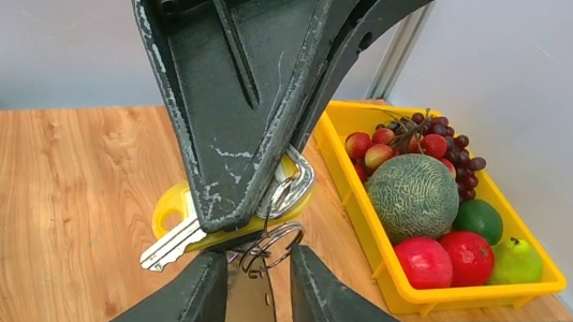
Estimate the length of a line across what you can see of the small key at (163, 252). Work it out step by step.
True size ≈ 1.9 cm
Edges: (144, 268), (199, 224)
Apparent size = √((199 - 144)² + (268 - 224)²) = 70 px
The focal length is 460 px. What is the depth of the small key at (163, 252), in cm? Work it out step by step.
Depth = focal length × true size / apparent size = 460 × 1.9 / 70 = 12.5 cm
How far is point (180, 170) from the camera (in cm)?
64.6
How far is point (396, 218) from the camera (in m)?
0.573
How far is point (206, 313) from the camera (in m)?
0.097
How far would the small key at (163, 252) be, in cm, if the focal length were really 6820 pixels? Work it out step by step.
Depth = focal length × true size / apparent size = 6820 × 1.9 / 70 = 185.1 cm
